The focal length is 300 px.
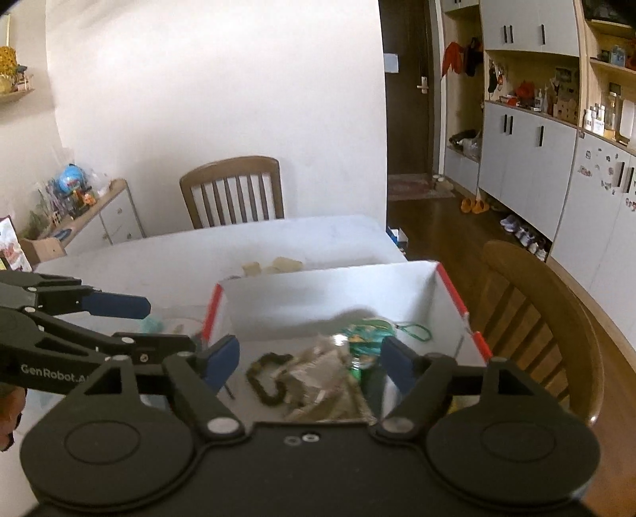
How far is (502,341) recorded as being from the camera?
1.808 feet

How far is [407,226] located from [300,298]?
6.603 ft

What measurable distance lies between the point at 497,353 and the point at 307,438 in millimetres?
686

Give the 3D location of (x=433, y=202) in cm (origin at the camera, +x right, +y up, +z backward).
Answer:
(112.1, 63.7, -253.2)

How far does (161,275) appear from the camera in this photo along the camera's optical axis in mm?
576

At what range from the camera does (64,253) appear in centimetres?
74.9

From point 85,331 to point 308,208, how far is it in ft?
4.568

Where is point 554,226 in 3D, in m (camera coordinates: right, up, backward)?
(1.604, 0.300, -1.459)

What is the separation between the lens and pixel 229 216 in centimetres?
138.5

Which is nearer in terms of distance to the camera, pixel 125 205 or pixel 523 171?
pixel 125 205

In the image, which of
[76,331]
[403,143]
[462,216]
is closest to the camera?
[76,331]

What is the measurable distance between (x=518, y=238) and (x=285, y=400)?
2.294 m

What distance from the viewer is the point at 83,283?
1.911ft

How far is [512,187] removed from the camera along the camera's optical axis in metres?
1.818

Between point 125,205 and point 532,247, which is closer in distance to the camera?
point 125,205

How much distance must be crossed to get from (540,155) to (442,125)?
1.329 meters

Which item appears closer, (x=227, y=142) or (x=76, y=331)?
(x=76, y=331)

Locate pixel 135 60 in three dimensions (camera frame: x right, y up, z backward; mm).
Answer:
(-796, 948, -891)

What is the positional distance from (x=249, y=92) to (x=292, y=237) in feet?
2.825

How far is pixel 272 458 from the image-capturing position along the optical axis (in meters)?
0.047

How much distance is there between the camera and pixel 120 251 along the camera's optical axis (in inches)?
27.09

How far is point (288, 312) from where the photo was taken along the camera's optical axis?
388mm

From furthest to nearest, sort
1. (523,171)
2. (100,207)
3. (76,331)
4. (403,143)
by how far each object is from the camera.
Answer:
(403,143) → (523,171) → (100,207) → (76,331)
